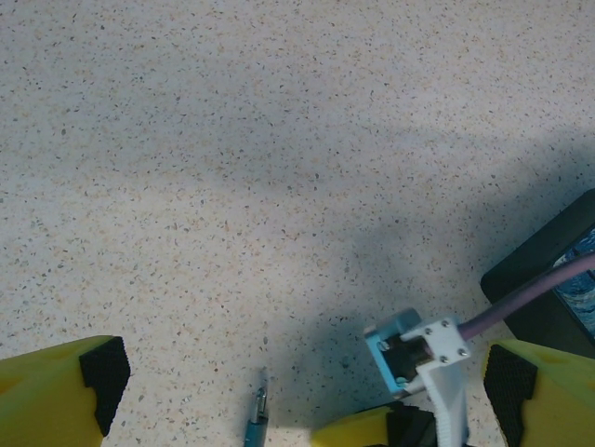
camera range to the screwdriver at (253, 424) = 257 mm
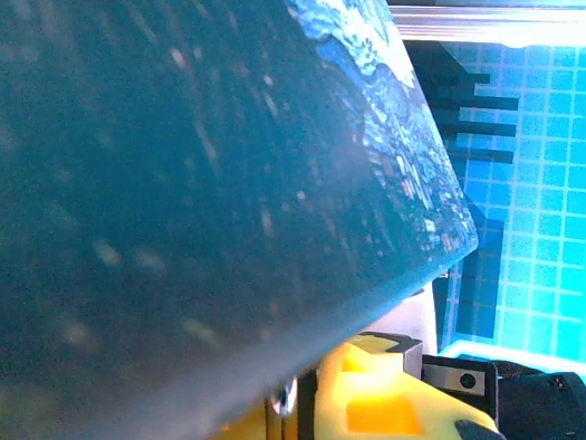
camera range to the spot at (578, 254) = 627 mm
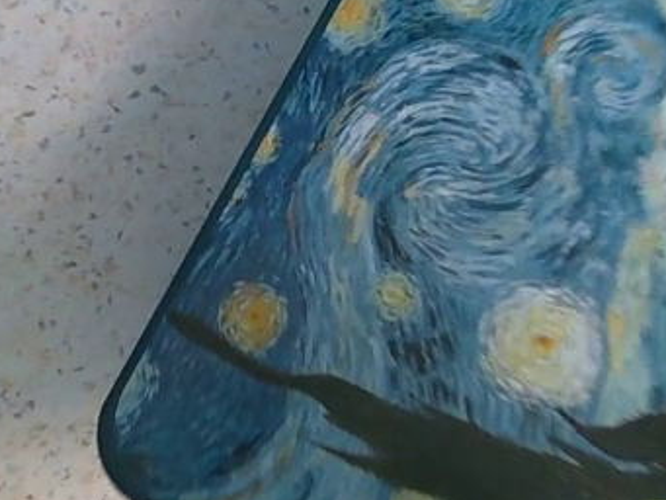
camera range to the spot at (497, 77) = 163 mm
